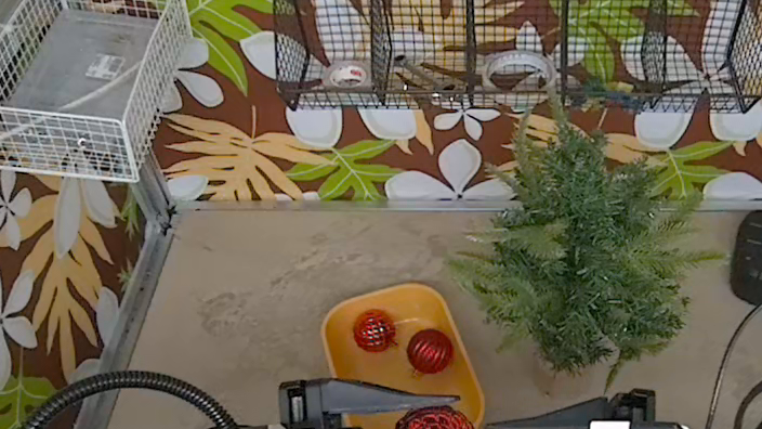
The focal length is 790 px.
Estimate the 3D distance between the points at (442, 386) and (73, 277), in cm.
49.6
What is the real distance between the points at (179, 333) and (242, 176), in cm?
27.9
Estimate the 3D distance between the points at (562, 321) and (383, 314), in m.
0.334
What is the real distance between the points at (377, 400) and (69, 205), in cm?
75.0
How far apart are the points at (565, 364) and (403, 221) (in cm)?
48.4
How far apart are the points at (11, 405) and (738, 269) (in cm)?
92.0
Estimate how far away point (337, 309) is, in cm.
102.5
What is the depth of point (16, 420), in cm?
90.6
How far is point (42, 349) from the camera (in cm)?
96.5
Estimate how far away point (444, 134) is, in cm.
116.8
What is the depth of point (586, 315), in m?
0.796
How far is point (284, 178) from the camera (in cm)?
123.2
